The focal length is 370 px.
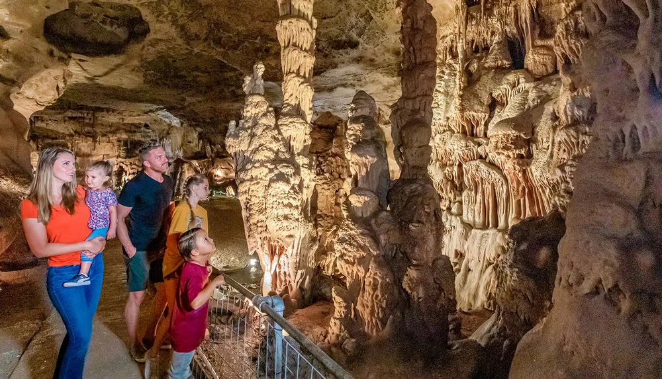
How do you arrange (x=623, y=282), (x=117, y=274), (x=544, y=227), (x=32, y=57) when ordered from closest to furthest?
(x=623, y=282)
(x=544, y=227)
(x=117, y=274)
(x=32, y=57)

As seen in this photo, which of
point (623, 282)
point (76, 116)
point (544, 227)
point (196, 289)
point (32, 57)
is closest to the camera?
point (196, 289)

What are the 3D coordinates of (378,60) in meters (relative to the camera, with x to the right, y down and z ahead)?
(1.18, -3.21, 9.15)

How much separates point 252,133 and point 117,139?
10.5 meters

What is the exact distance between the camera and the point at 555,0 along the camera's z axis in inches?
254

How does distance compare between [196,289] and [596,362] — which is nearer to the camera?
[196,289]

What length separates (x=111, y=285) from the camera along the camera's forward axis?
4.92 metres

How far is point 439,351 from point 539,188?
374 cm

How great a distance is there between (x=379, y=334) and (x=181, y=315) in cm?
265

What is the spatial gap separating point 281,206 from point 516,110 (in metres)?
4.59

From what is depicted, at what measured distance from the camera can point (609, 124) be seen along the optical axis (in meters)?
2.81

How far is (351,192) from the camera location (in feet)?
15.4

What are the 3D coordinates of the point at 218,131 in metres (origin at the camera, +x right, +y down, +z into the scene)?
(-4.35, -2.26, 14.25)

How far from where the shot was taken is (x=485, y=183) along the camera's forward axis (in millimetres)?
7434

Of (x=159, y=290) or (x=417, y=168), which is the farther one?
(x=417, y=168)

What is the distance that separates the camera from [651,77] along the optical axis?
2.63m

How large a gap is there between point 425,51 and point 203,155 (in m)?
12.5

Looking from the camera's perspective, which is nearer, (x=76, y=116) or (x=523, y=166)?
(x=523, y=166)

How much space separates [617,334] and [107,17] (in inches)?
373

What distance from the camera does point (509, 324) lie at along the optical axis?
3.95 m

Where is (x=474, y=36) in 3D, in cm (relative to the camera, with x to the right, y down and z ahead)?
(302, -324, 775)

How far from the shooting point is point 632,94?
2.73m

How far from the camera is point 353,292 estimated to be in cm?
448
